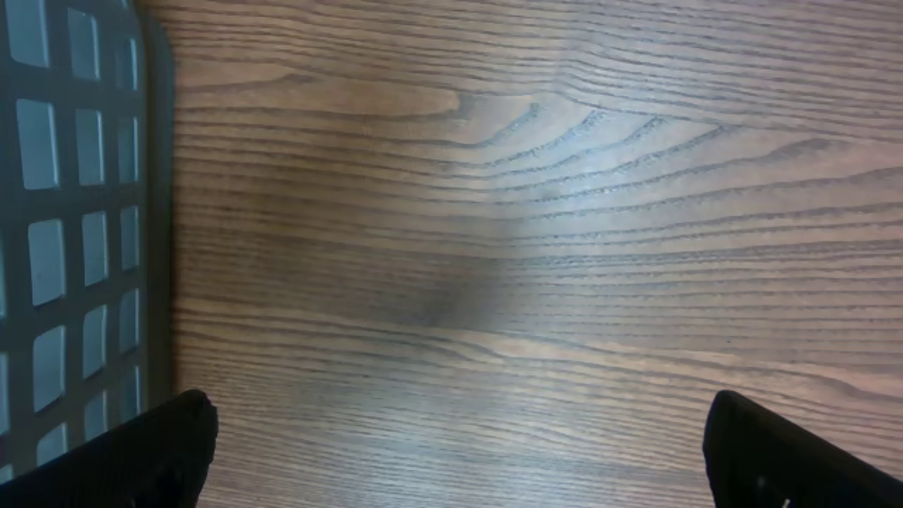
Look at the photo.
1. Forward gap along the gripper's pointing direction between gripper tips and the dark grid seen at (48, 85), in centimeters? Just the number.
7.6
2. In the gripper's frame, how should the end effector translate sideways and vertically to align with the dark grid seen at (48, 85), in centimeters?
left by 12.3, up by 5.8
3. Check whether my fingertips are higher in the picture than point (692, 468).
yes
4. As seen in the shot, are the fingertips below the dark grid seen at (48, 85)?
yes
